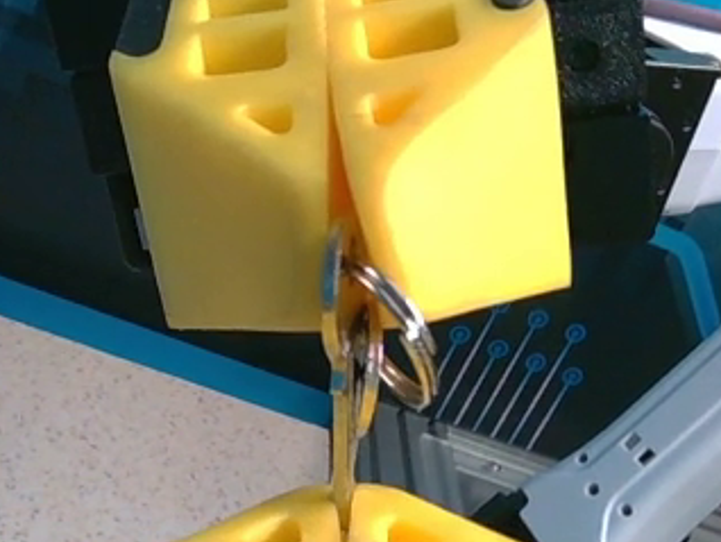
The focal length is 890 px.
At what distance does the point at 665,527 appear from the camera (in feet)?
1.39

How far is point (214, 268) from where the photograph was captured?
96 mm

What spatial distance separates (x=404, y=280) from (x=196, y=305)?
0.03 meters

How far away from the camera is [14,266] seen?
72.3 centimetres

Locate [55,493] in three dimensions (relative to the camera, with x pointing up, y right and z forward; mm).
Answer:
(-136, -187, 543)

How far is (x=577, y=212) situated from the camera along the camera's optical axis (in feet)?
0.51

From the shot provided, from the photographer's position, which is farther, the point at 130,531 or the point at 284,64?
the point at 130,531

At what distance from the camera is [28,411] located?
0.59m

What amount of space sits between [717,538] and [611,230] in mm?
765

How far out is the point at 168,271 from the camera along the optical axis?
0.10 m

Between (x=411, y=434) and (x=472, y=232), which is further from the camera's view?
(x=411, y=434)

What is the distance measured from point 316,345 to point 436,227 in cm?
68.1

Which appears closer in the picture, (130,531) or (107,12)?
(107,12)

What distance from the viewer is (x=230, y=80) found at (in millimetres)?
93

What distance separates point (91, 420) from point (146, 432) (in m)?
0.04

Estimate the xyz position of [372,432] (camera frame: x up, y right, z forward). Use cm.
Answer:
(-13.4, 1.0, 75.1)

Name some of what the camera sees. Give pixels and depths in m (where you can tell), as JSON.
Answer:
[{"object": "key", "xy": [348, 429], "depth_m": 0.087}, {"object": "split ring", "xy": [397, 345]}]

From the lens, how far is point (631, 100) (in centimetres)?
15.2
